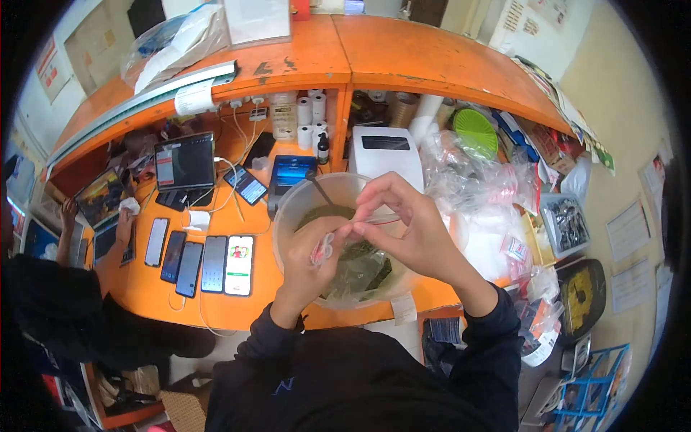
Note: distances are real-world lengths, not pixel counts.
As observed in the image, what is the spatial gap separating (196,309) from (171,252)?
0.20m

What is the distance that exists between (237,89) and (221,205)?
16.06 inches

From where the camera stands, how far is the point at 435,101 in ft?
1.80

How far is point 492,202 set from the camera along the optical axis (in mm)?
640

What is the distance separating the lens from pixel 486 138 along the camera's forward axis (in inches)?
30.43

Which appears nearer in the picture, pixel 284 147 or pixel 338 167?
pixel 338 167

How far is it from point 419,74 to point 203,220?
67.8 cm

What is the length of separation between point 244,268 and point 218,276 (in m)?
0.08

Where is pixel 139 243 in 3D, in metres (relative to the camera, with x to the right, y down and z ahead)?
(-0.696, 0.099, 0.528)

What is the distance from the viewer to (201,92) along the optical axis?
0.29 meters

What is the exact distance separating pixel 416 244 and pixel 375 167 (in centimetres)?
35.8

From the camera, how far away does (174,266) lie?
512 millimetres

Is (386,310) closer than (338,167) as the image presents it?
Yes

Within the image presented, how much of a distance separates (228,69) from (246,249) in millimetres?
445

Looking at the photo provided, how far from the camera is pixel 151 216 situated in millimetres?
576

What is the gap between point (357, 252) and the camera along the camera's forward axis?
10.23 inches

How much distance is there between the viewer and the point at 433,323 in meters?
1.03

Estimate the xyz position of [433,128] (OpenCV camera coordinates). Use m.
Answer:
(0.320, -0.295, 0.682)

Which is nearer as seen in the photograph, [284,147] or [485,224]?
[485,224]

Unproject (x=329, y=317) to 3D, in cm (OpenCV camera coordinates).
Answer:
(-2.6, 24.6, 49.4)

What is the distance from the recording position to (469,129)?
0.76 metres
